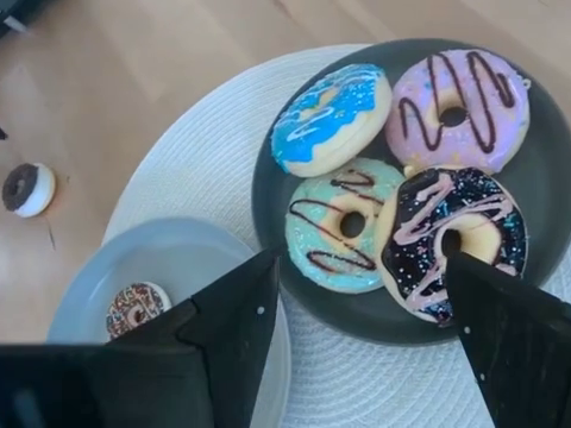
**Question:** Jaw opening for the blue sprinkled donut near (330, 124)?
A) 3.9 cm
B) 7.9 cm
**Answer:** B

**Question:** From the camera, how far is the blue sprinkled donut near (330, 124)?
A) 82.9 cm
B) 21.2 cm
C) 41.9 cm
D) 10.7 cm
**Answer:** B

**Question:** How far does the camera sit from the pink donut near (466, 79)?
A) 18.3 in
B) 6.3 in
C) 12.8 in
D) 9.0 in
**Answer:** D

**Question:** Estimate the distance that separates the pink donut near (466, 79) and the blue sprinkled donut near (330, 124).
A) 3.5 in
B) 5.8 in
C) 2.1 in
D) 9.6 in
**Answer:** A

